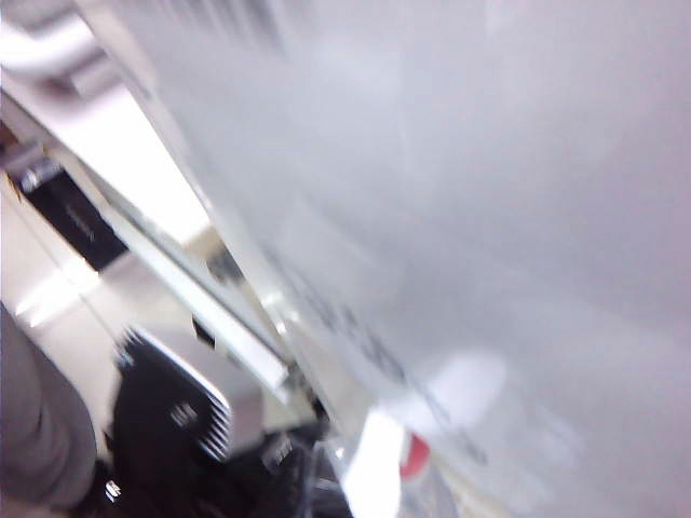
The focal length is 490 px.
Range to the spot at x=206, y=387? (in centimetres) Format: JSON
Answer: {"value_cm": 17.5}
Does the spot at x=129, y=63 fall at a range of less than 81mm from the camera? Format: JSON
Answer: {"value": false}
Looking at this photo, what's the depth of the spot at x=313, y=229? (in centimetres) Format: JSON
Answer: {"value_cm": 11.0}
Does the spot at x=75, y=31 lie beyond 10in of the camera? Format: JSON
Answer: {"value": true}
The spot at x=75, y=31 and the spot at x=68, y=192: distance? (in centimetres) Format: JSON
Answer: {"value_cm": 100.9}
